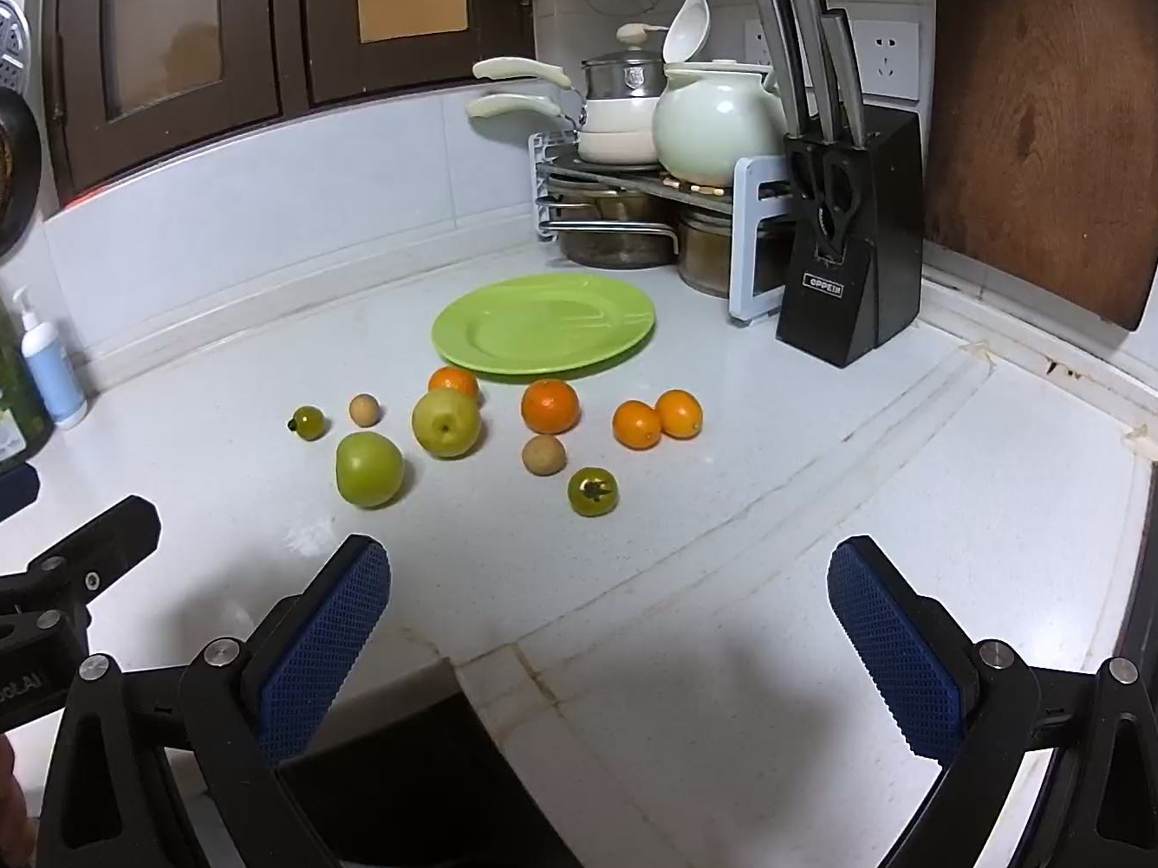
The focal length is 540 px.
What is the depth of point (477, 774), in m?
0.196
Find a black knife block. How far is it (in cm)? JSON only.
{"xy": [848, 251], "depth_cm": 41.6}
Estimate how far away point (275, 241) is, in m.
0.581
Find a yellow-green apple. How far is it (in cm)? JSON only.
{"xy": [445, 423], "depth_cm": 35.0}
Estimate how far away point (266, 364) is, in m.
0.506
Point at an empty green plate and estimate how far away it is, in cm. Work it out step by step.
Pixel: (542, 327)
Endpoints: (430, 330), (655, 319)
Apparent size = √((655 − 430)² + (330 − 319)²) = 225 px
Actual size ≈ 22.1 cm
Distance from the camera = focal length × actual size / apparent size = 540 × 22.1 / 225 = 53.0 cm
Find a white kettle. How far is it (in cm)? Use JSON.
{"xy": [719, 126], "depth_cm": 45.4}
